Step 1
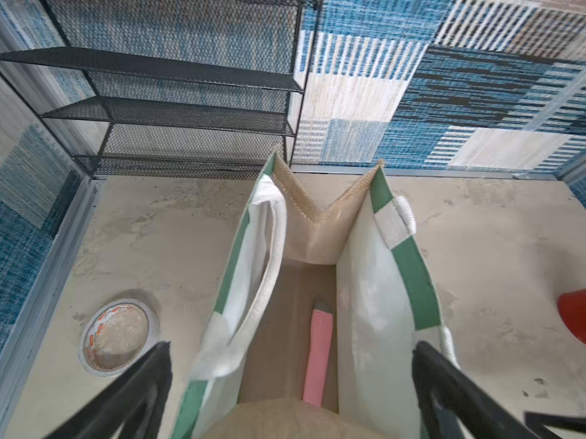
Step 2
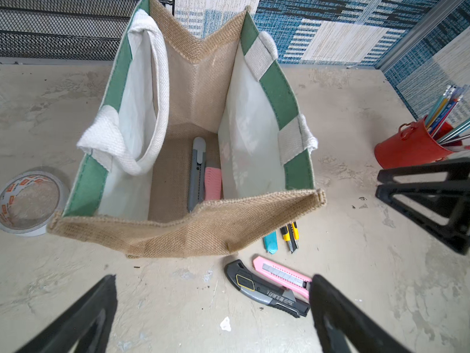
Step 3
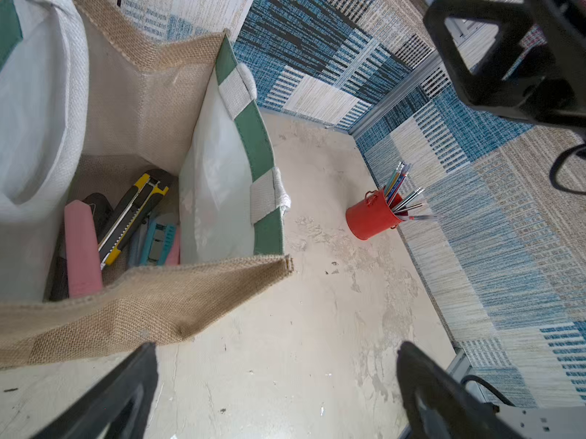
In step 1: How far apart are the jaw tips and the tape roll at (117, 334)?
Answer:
Measured at the fingertips, my distance to the tape roll at (117, 334) is 0.377 m.
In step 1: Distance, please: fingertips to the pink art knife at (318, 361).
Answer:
The Euclidean distance from the gripper fingertips to the pink art knife at (318, 361) is 0.305 m.
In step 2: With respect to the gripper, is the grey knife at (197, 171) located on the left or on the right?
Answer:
Compared with the jaws, the grey knife at (197, 171) is off to the left.
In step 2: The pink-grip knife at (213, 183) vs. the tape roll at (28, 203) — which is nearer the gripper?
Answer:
When the pink-grip knife at (213, 183) and the tape roll at (28, 203) are compared by distance to the fingertips, the closer is the pink-grip knife.
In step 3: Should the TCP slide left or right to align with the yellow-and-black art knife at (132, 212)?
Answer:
Relative to the gripper, the yellow-and-black art knife at (132, 212) is on the left.
